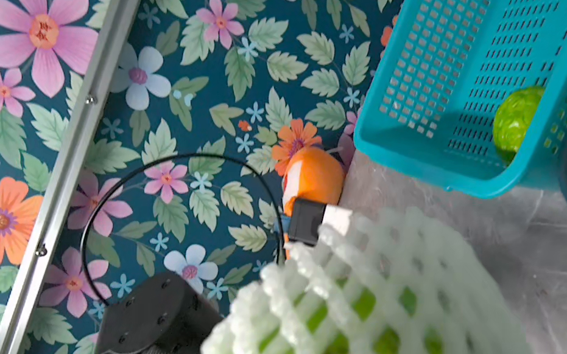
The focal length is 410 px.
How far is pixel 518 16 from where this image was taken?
0.45 metres

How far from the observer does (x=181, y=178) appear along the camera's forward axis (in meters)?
0.71

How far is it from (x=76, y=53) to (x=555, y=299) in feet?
2.15

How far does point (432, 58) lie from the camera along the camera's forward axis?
1.601 ft

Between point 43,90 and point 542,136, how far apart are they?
629 millimetres

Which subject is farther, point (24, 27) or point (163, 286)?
point (24, 27)

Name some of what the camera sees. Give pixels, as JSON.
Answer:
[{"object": "bare green custard apple", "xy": [519, 121]}]

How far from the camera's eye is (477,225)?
1.322ft

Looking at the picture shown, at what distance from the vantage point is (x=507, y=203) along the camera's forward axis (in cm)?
37.7

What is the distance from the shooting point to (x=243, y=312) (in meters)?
0.08

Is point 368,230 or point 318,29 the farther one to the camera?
point 318,29

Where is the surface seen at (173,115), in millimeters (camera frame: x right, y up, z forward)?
(-165, 86, 695)

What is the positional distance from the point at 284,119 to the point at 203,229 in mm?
229

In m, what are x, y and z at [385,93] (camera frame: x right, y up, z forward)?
(0.124, 0.090, 0.485)

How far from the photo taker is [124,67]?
0.66 meters

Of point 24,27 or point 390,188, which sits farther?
point 24,27

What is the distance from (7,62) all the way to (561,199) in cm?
68.2

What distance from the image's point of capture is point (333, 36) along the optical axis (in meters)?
0.76
